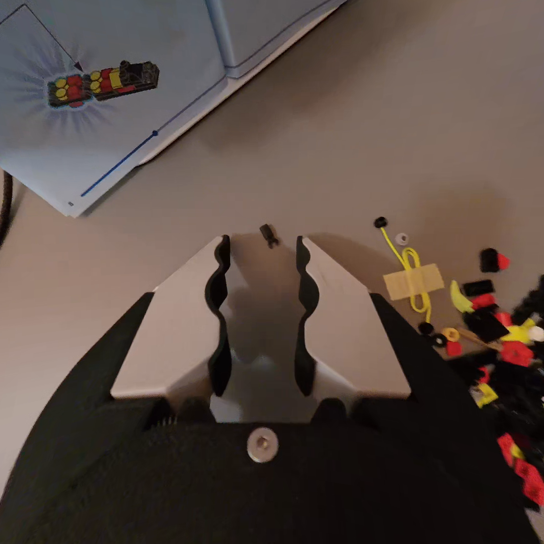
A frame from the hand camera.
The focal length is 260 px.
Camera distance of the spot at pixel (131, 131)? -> 14.7 centimetres
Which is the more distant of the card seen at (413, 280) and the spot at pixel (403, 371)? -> the card seen at (413, 280)
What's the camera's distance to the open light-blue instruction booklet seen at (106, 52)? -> 11.7 centimetres
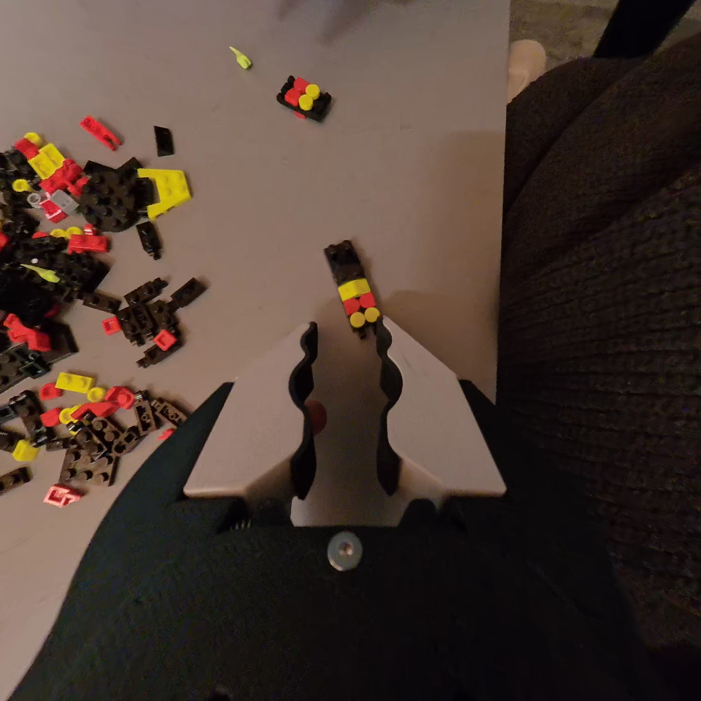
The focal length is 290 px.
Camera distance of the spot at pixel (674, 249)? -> 8.8 centimetres
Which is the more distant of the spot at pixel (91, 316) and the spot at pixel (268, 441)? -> the spot at pixel (91, 316)
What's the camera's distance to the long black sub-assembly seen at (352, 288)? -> 15.4 centimetres
